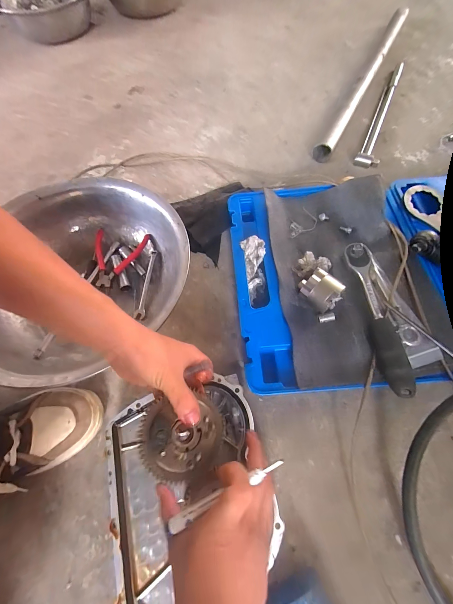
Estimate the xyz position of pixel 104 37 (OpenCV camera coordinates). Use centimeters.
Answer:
(-47.0, -101.9, 97.6)

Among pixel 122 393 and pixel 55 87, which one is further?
pixel 55 87

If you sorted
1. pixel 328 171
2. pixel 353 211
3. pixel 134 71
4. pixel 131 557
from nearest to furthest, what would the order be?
1. pixel 131 557
2. pixel 353 211
3. pixel 328 171
4. pixel 134 71

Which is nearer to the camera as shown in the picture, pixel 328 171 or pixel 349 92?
pixel 328 171

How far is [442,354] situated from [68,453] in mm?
554

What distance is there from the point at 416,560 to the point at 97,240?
67.3 centimetres

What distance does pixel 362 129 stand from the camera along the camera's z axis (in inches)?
27.41

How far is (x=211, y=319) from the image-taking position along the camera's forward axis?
0.463 m

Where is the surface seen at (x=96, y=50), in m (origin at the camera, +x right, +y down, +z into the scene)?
(-0.465, -0.902, 0.907)

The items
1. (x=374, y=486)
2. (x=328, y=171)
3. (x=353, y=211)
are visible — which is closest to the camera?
(x=374, y=486)

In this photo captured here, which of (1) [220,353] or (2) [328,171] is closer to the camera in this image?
(1) [220,353]

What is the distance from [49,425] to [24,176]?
63.9cm

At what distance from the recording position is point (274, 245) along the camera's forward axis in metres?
0.450

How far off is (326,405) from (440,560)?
0.688 ft

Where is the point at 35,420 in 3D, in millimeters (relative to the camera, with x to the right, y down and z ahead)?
(-264, 163, 349)

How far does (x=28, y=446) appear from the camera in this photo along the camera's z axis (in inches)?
13.17

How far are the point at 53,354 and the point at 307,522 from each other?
45.3 cm

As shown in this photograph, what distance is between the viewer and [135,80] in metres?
0.841

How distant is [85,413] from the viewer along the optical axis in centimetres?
36.5

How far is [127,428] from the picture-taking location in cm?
35.7

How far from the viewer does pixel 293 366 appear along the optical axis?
390 mm

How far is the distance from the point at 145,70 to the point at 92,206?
710mm

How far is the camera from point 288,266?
45.0 cm
